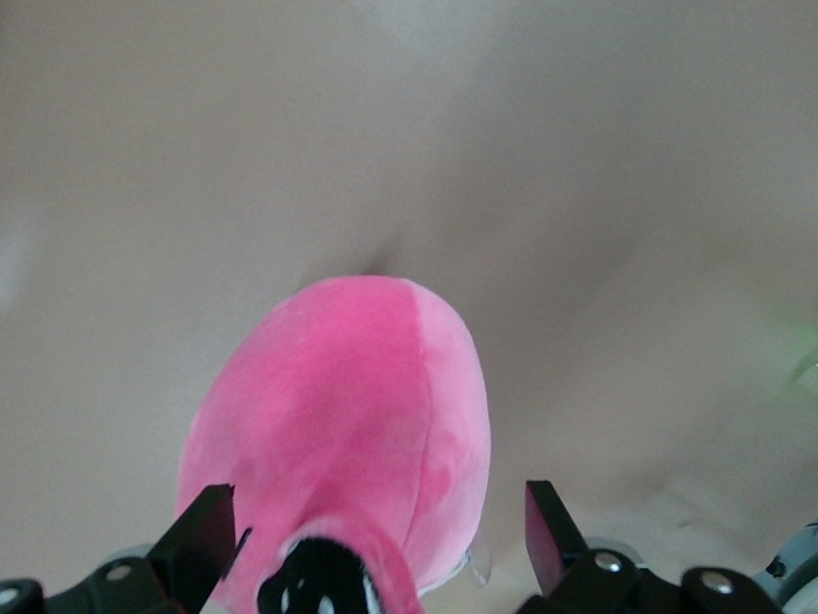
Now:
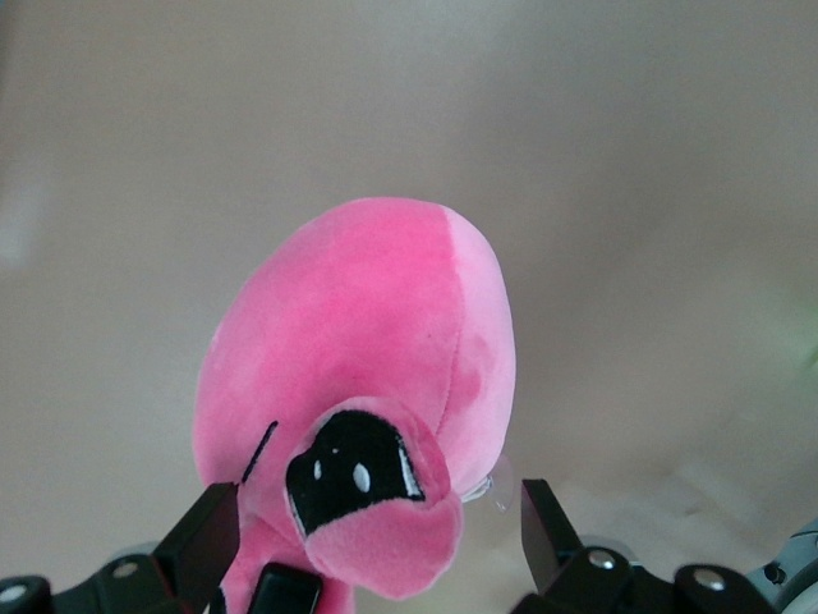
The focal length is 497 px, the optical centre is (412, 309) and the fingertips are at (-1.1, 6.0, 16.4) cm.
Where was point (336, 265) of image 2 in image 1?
[306, 365]
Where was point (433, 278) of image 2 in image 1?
[401, 377]
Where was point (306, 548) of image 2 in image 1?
out of view
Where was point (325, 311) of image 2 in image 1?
[295, 417]
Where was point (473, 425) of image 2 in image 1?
[445, 518]
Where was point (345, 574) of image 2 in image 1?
out of view
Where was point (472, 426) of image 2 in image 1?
[443, 520]
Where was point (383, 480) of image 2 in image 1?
[348, 612]
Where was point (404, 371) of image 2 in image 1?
[372, 478]
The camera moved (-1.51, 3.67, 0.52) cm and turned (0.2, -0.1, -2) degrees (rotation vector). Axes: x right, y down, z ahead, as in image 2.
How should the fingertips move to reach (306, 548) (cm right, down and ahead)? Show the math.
Same point in image 1: out of view, so can't triangulate
Depth ≈ 14.8 cm
Right of the camera = (x - centre x) * depth / focal length = (306 - 412) * 14.8 / 497 = -3.2 cm
Down from the camera = (y - centre y) * depth / focal length = (548 - 309) * 14.8 / 497 = 7.1 cm
Offset = (right, down, depth) - fingertips = (-3.2, 7.1, 14.8) - (-1.1, 6.0, 16.4) = (-2.1, 1.1, -1.6) cm
Would closing now pinch that exact spot? maybe
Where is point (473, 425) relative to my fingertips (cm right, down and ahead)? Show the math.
Same point in image 1: (445, 518)
Lens distortion: small
Corrected for the turn = (445, 518) rotated by (-0.2, 0.1, 2) degrees = (439, 521)
Disparity in y = 521 - 425 = 96 px
Pixels from centre = 521 - 309 = 212 px
Depth = (focal length * move down - pixels from centre * move ahead) / disparity = (497 * 3.67 - 212 * 0.52) / 96 = (1823.99 - 110.24) / 96 = 1713.75 / 96 = 17.9 cm
Right of the camera = (x - centre x) * depth / focal length = (473 - 412) * 17.9 / 497 = 2.2 cm
Down from the camera = (y - centre y) * depth / focal length = (425 - 309) * 17.9 / 497 = 4.2 cm
Offset = (right, down, depth) - fingertips = (2.2, 4.2, 17.9) - (-1.1, 6.0, 16.4) = (3.3, -1.8, 1.5) cm
Would closing now pinch that exact spot? no
